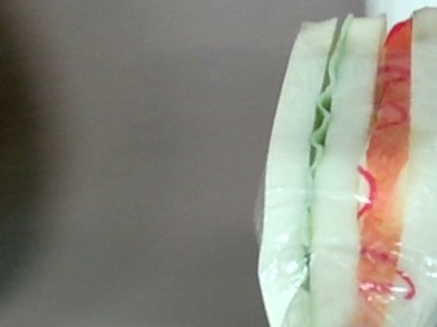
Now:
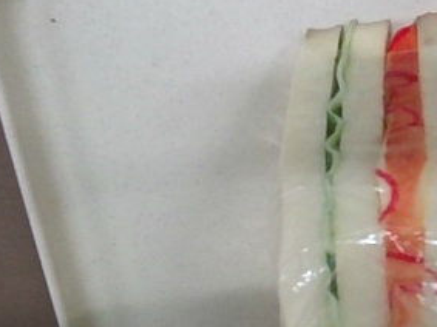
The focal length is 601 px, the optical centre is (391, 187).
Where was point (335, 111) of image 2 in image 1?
moved
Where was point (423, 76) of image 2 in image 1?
moved
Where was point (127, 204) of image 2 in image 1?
out of view
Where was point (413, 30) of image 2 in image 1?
moved
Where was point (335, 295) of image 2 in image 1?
moved
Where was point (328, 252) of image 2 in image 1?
moved
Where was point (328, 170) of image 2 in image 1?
moved
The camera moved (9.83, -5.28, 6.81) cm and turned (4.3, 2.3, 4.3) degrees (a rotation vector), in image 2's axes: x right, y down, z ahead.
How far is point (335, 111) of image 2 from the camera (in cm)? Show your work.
Same point in image 1: it moved, so can't triangulate
Depth by eye: about 15.4 cm
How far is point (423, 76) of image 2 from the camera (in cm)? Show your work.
Same point in image 1: it moved, so can't triangulate
Depth by eye: about 15.8 cm
